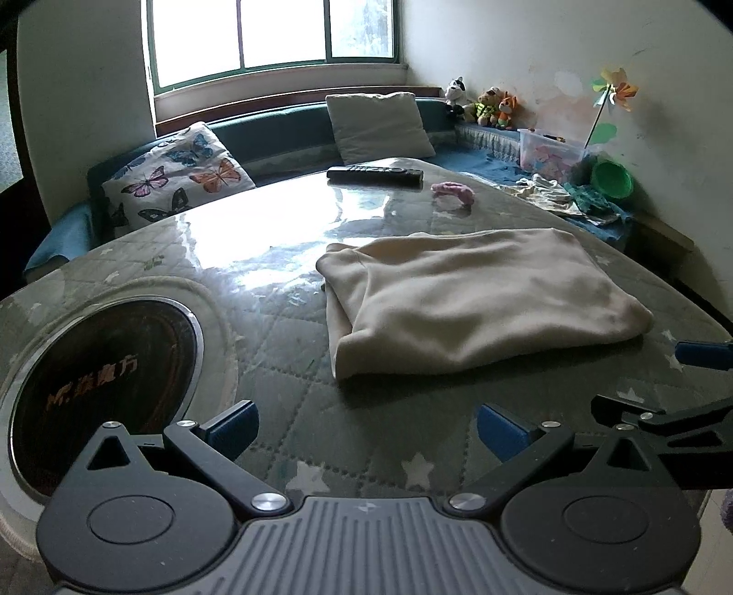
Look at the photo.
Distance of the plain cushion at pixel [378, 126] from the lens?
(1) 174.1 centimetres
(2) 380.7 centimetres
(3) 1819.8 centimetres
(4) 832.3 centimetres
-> (1) 174.1 centimetres
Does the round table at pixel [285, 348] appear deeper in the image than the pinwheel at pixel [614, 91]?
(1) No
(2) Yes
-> (1) No
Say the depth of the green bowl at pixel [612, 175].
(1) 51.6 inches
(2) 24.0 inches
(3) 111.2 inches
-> (1) 51.6 inches
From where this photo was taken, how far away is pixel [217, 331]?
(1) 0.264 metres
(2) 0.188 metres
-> (1) 0.264 metres
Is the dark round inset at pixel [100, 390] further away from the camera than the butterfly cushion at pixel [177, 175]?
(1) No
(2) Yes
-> (1) No
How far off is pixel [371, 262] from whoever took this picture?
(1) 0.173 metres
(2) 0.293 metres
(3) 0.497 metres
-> (2) 0.293 metres
